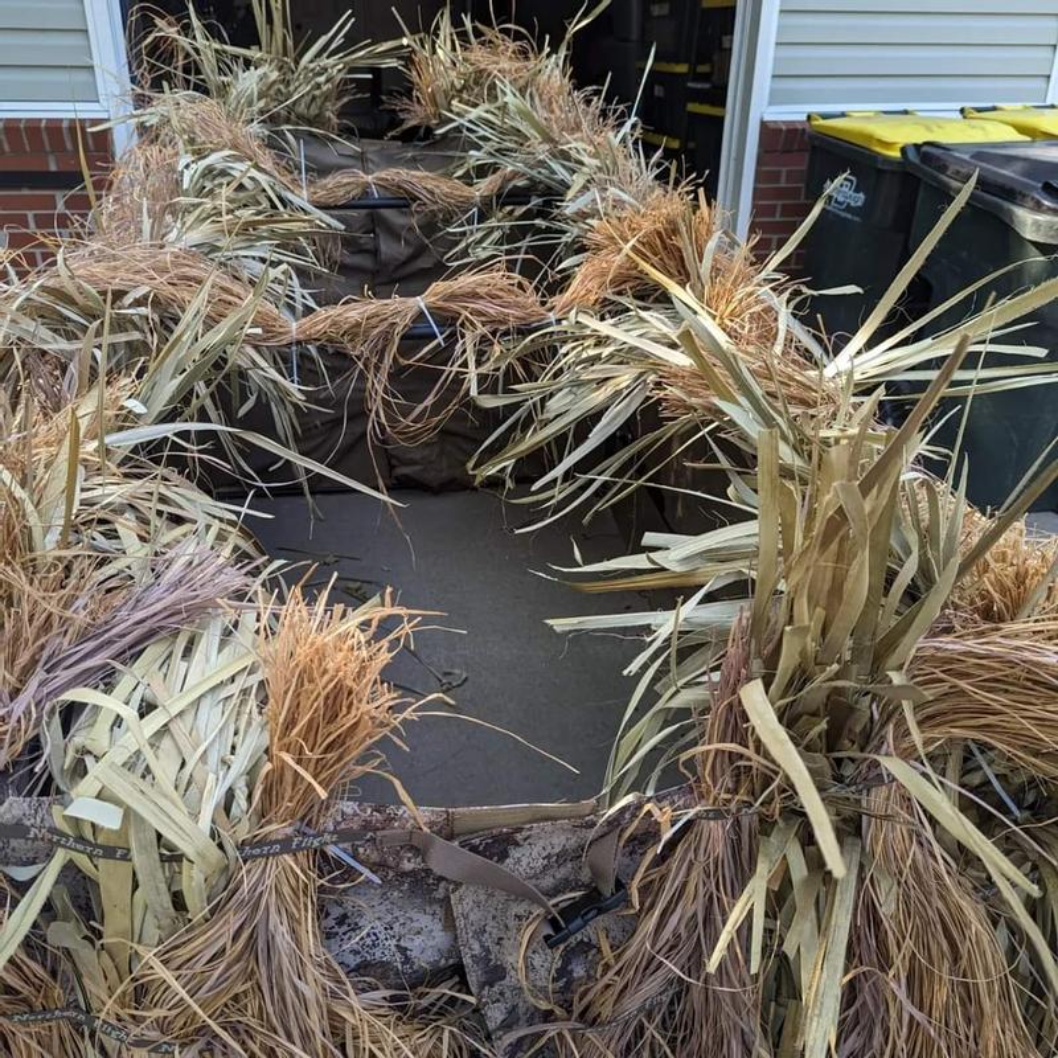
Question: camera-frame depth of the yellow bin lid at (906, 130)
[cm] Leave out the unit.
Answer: 381

